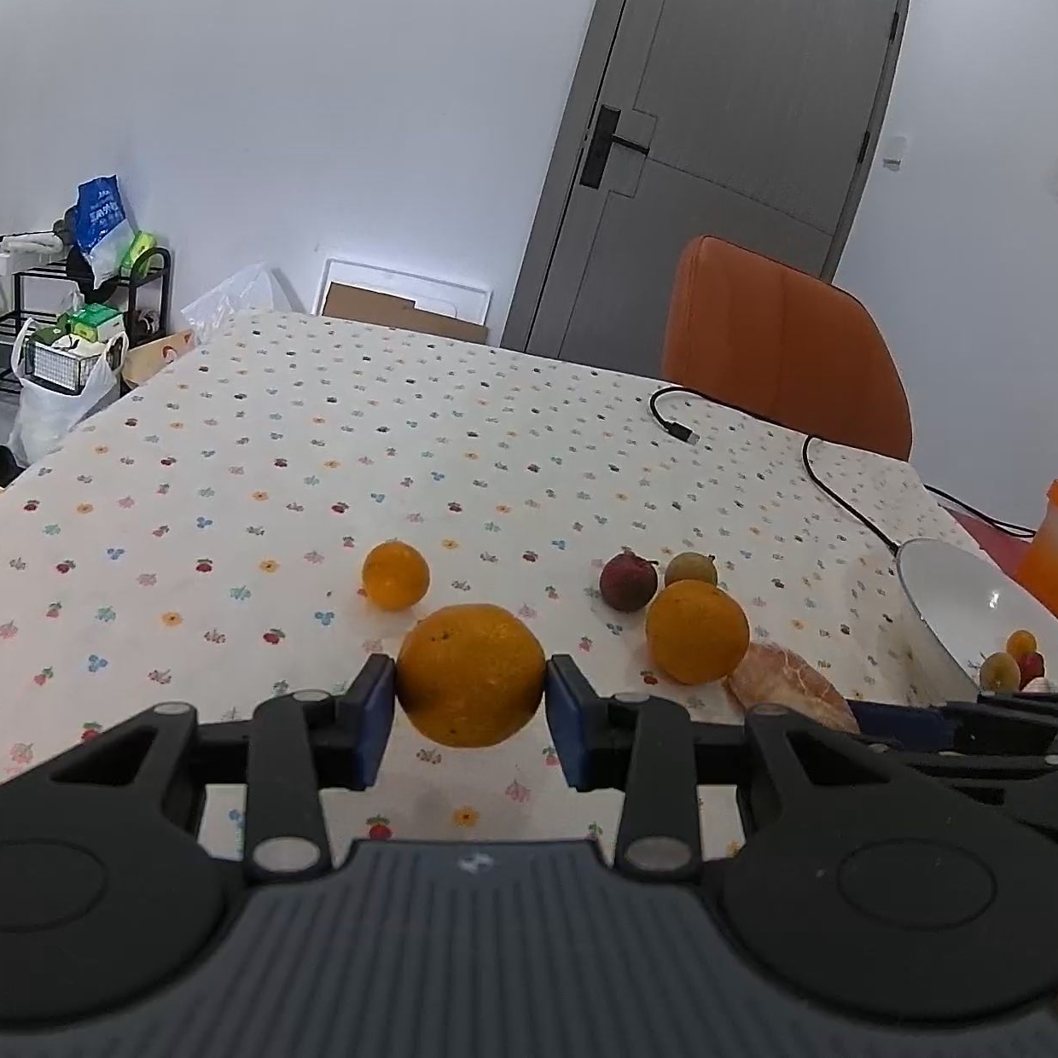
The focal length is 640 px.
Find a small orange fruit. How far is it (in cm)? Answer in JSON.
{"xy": [468, 666], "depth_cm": 13.7}
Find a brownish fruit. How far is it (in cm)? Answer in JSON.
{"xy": [630, 582], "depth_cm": 26.8}
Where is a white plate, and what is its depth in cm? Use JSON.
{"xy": [966, 605], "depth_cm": 33.1}
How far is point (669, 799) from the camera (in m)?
0.071
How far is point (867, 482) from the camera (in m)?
0.514
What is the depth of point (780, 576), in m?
0.327
